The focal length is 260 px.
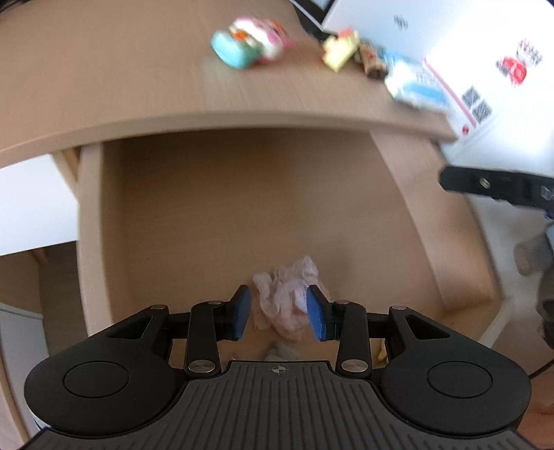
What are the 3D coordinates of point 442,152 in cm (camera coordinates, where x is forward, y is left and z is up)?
(33.3, -26.0, 12.5)

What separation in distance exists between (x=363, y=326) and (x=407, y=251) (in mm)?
315

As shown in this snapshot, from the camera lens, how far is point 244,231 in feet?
0.903

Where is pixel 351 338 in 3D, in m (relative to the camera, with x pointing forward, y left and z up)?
(0.076, -0.024, -0.034)

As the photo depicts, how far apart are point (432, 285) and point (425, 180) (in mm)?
164

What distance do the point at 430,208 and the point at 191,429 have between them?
403mm

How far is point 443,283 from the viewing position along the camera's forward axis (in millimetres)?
335

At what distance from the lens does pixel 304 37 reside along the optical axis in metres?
0.256

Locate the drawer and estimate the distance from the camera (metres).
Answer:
(242, 193), 0.291 metres

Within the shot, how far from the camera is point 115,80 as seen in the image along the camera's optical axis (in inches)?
5.34

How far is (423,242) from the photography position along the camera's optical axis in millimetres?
362

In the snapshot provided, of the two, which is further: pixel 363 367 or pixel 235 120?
pixel 235 120

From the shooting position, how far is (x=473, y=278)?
0.953 ft

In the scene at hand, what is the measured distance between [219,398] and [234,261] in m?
0.212

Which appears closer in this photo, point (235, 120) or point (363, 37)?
point (235, 120)

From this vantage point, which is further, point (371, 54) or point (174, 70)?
point (371, 54)

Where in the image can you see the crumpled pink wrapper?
[287,297]

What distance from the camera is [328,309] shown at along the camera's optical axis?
0.106 m

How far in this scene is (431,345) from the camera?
0.063 m
